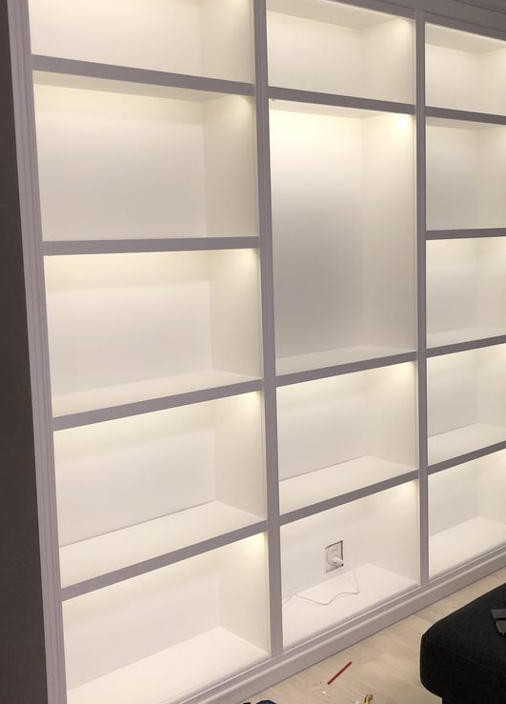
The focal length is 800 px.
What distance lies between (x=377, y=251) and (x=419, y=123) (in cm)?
53

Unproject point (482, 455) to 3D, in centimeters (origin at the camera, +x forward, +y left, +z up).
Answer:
(362, -103, -47)

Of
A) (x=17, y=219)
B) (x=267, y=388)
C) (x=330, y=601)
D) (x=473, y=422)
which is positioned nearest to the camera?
(x=17, y=219)

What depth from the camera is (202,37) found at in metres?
2.74

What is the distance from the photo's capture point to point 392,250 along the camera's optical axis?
3.26m

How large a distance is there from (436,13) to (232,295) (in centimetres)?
145

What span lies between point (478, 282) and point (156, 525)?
6.73ft

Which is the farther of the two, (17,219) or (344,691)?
(344,691)

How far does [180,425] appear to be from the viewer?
2865mm

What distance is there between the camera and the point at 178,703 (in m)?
2.58

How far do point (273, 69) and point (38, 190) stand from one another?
1.25m

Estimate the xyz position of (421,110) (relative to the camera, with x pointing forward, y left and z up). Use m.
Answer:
(3.13, -0.66, 0.95)

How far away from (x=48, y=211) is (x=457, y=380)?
2.23 m

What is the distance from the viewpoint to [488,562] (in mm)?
3672

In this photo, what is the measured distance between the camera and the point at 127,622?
2808 mm

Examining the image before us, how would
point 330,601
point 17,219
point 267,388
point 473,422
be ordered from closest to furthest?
point 17,219 → point 267,388 → point 330,601 → point 473,422

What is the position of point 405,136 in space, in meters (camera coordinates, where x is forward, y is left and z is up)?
(3.15, -0.60, 0.85)

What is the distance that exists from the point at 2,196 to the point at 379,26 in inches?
69.1

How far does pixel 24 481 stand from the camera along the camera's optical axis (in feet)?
7.43

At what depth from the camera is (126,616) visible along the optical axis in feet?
9.19

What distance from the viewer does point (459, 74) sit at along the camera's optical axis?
12.0 ft

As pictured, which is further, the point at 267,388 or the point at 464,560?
the point at 464,560
